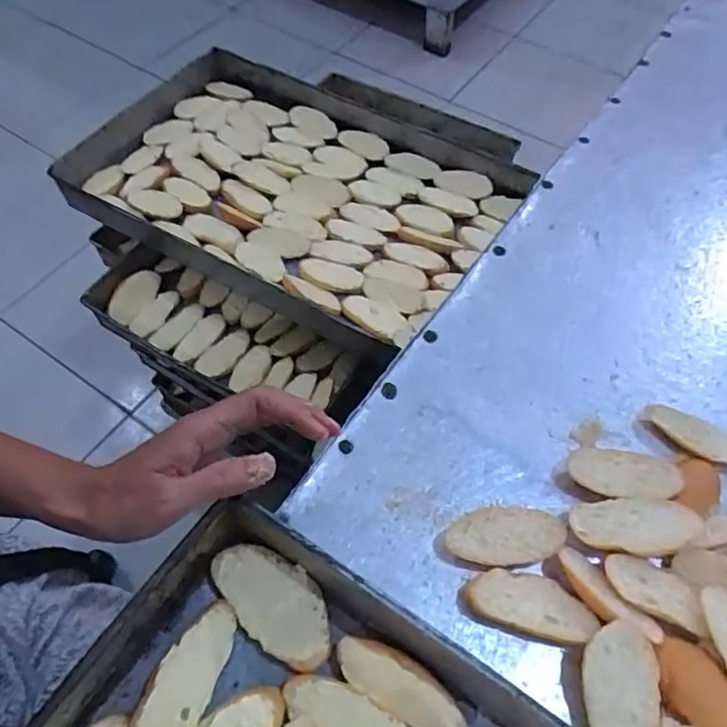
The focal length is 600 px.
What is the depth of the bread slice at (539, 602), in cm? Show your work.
Endpoints: (466, 582), (599, 628)
True size: about 9.2 cm
Size in pixels = sqrt((599 - 466)^2 + (628 - 582)^2) = 141 px
Distance = focal length * true size / size in pixels = 600 * 9.2 / 141 = 39.1 cm
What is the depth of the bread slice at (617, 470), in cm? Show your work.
Endpoints: (566, 469), (682, 480)
True size: about 8.5 cm
Size in pixels = sqrt((682 - 566)^2 + (480 - 469)^2) = 117 px
Distance = focal length * true size / size in pixels = 600 * 8.5 / 117 = 43.6 cm
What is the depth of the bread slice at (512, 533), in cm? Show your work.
Endpoints: (442, 534), (567, 534)
True size: about 8.7 cm
Size in pixels = 567 - 442 = 125 px
Distance = focal length * true size / size in pixels = 600 * 8.7 / 125 = 41.8 cm
